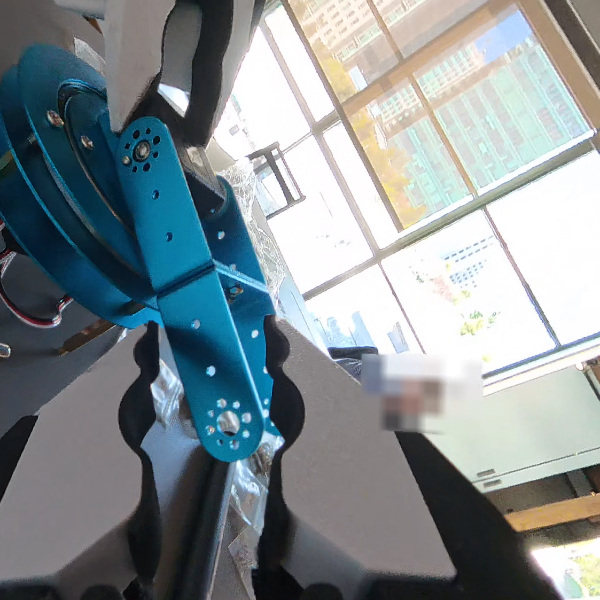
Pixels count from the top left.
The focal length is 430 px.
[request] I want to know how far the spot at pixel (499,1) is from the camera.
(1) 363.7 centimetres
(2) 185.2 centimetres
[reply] 1
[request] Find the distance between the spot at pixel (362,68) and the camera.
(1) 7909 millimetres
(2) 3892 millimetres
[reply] 2
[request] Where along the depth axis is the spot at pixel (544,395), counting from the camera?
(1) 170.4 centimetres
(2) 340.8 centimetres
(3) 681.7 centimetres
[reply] 2
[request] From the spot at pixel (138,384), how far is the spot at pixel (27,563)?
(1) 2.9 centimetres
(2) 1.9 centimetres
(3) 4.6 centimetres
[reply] 3
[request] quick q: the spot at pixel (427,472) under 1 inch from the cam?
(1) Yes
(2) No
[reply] 2
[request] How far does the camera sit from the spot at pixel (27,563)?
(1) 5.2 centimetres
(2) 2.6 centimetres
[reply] 1
